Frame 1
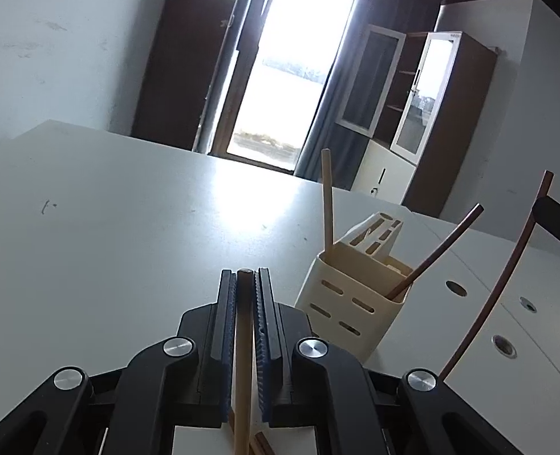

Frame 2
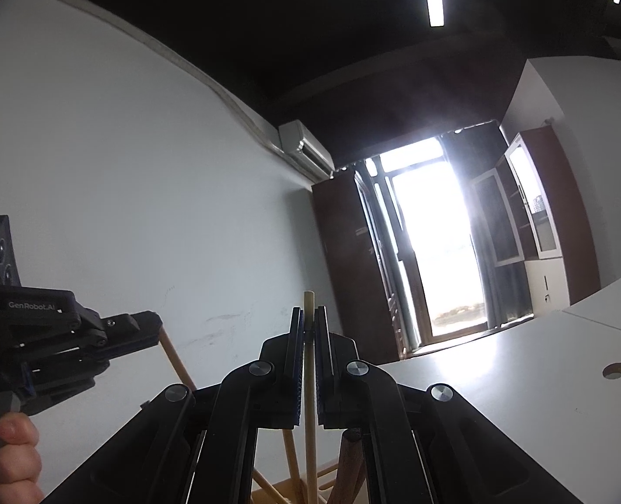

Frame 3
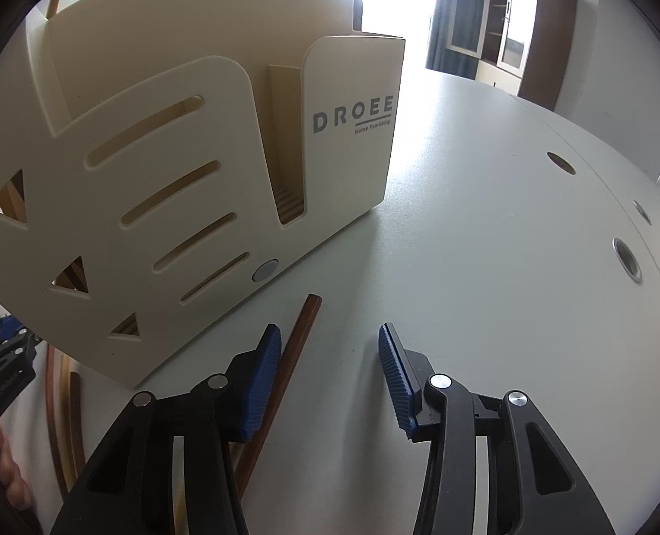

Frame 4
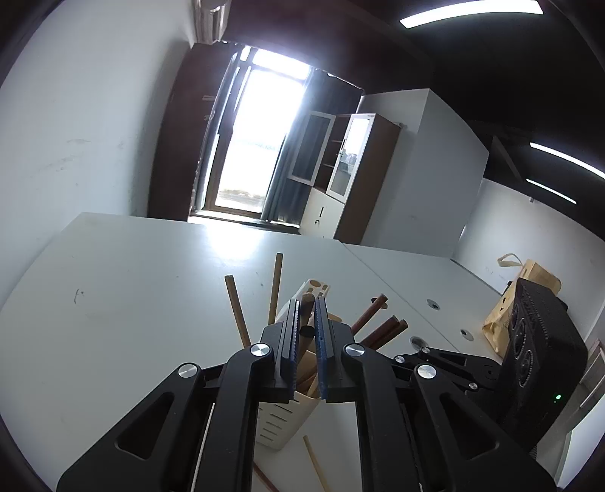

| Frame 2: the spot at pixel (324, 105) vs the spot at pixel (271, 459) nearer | The spot at pixel (271, 459) |
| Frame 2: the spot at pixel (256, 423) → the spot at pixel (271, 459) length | 0.48 m |
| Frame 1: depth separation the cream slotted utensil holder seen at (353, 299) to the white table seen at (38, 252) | 0.13 m |
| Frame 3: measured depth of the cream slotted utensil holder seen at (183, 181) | 0.08 m |
